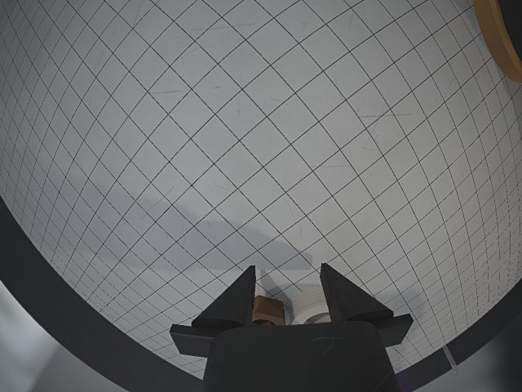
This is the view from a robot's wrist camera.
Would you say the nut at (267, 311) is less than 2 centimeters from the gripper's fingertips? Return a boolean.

false

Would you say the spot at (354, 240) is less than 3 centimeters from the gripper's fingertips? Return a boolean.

false

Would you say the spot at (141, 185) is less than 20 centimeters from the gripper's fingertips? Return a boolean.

true

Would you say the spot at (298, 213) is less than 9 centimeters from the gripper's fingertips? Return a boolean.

true

